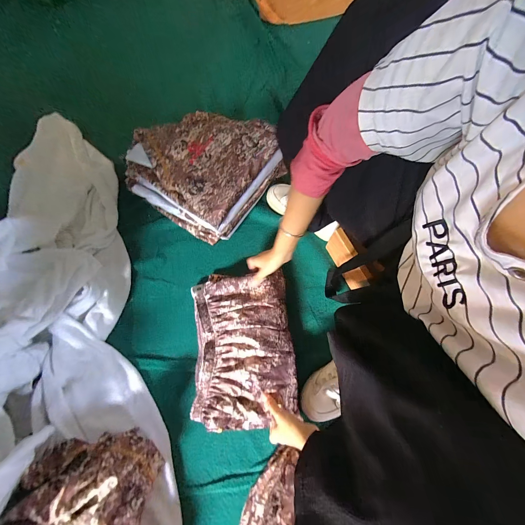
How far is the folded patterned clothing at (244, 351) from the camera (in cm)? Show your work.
Edge pixels: (245, 275), (245, 430)
Real size ≈ 36.2 cm
Size in the image = 430 − 275 = 155 px
Focal length ≈ 230 px
Depth = focal length × real size ÷ size in the image = 230 × 36.2 ÷ 155 = 53.7 cm
